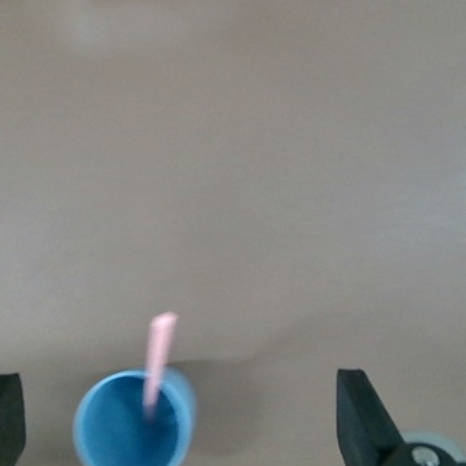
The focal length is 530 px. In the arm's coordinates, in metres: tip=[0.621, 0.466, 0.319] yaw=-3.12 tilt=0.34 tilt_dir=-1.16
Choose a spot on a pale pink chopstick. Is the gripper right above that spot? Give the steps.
Pale pink chopstick: at (162, 326)
Spot straight below the gripper: (248, 323)
Error right in the image ≈ -0.055 m
Error up in the image ≈ 0.003 m
Image right, in the arm's axes = (cos(yaw), sin(yaw)) = (cos(-3.12), sin(-3.12)) = (-1.000, -0.022)
Image up, in the arm's axes = (-sin(yaw), cos(yaw)) = (0.022, -1.000)
Move = error right × image right + error up × image up = -0.055 × (-1.000, -0.022) + 0.003 × (0.022, -1.000) = (0.055, -0.002) m
New position = tip + move = (0.621, 0.466) + (0.055, -0.002) = (0.676, 0.464) m
Length of the move = √(0.055² + (-0.002)²) = 0.055 m
Lined up (within 0.02 m)? 0.055 ≥ 0.02, so no
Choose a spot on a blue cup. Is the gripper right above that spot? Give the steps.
Blue cup: at (128, 452)
Spot straight below the gripper: (248, 323)
Error right in the image ≈ -0.090 m
Error up in the image ≈ -0.093 m
Image right, in the arm's axes = (cos(yaw), sin(yaw)) = (cos(-3.12), sin(-3.12)) = (-1.000, -0.022)
Image up, in the arm's axes = (-sin(yaw), cos(yaw)) = (0.022, -1.000)
Move = error right × image right + error up × image up = -0.090 × (-1.000, -0.022) + (-0.093) × (0.022, -1.000) = (0.088, 0.095) m
New position = tip + move = (0.621, 0.466) + (0.088, 0.095) = (0.709, 0.561) m
Length of the move = √(0.088² + 0.095²) = 0.129 m
Lined up (within 0.02 m)? 0.129 ≥ 0.02, so no
